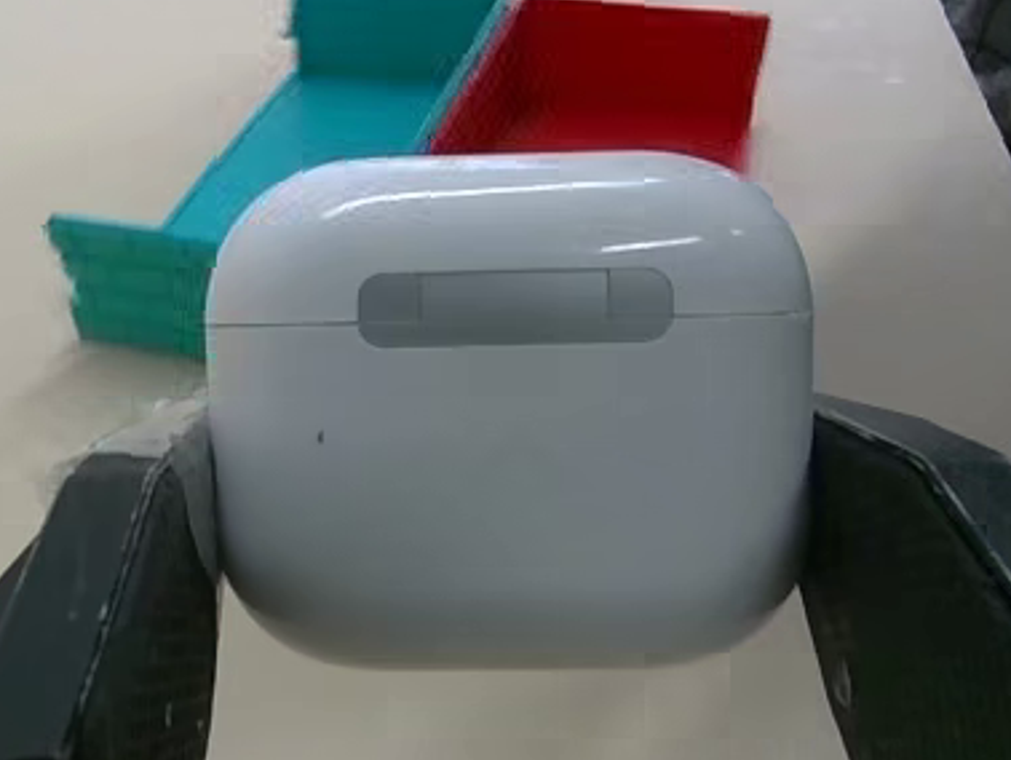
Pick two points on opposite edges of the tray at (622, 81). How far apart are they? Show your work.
True size ~ 8.6 cm
Opposite edges: (478, 74), (753, 89)
Size in the image = sqrt((753 - 478)**2 + (89 - 74)**2) = 275 px
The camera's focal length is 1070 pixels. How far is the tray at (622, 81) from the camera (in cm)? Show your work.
Distance from the camera = focal length * true size / size in the image = 1070 * 8.6 / 275 = 33.5 cm
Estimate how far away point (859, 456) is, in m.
0.09
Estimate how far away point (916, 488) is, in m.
0.07
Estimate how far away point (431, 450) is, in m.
0.09
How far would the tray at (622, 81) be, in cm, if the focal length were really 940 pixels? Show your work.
Distance from the camera = focal length * true size / size in the image = 940 * 8.6 / 275 = 29.4 cm
